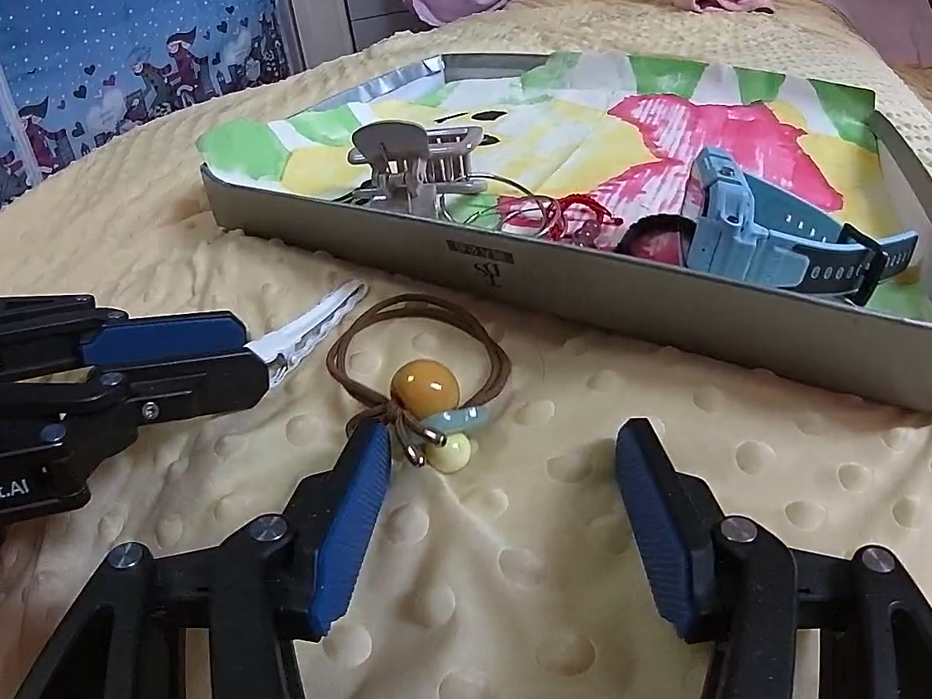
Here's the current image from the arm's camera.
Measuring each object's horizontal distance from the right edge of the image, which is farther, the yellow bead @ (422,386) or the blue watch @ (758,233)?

the yellow bead

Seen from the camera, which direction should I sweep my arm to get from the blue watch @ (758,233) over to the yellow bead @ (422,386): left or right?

left

